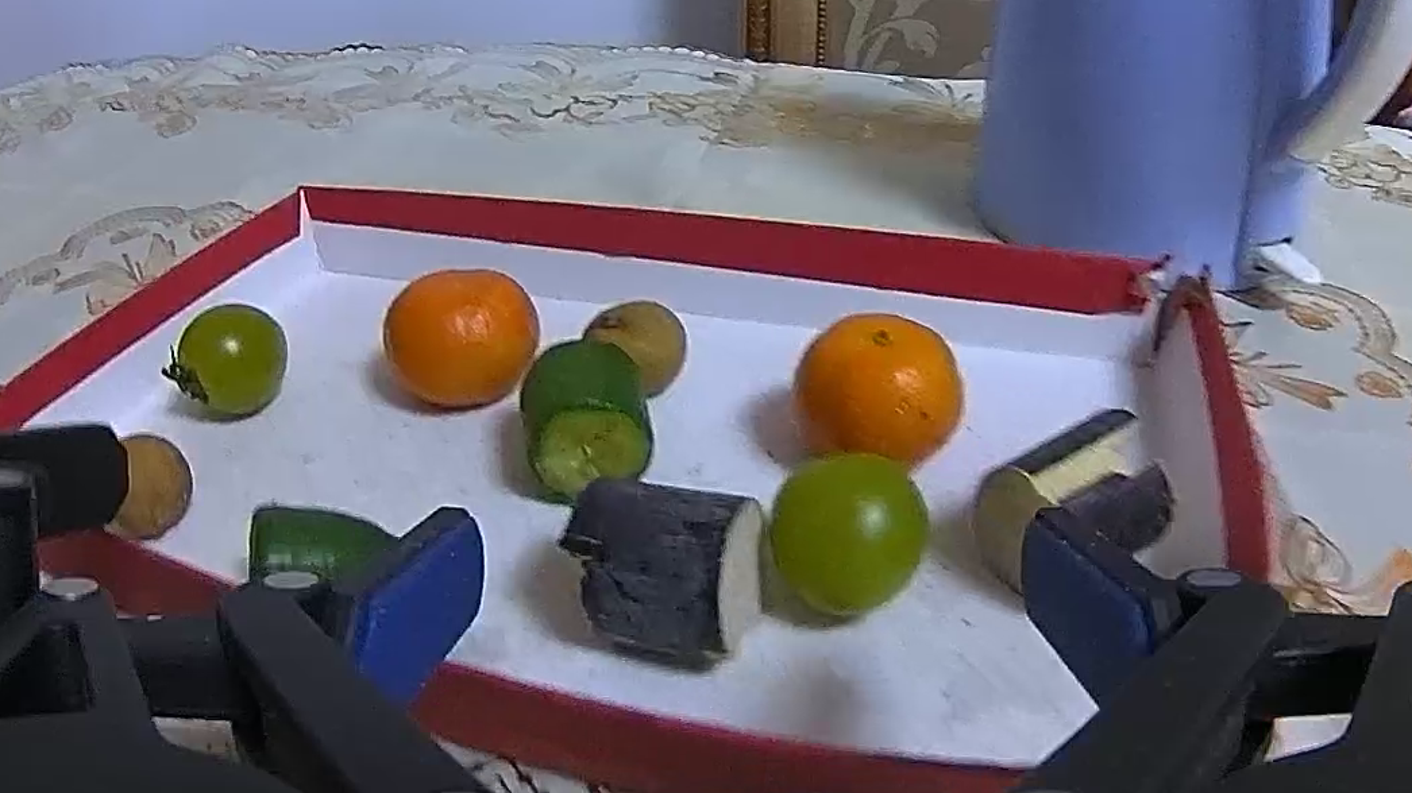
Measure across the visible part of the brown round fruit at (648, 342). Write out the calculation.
Actual size ≈ 2.7 cm
Opposite edges: (610, 308), (680, 371)
Size in pixels = √((680 − 610)² + (371 − 308)²) = 94 px
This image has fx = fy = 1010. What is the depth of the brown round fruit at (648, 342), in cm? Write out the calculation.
Depth = focal length × actual size ÷ size in pixels = 1010 × 2.7 ÷ 94 = 29.0 cm
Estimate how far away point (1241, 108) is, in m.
0.338
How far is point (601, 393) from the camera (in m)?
0.248
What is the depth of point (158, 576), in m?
0.184
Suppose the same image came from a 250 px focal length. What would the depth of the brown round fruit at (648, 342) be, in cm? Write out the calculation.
Depth = focal length × actual size ÷ size in pixels = 250 × 2.7 ÷ 94 = 7.2 cm
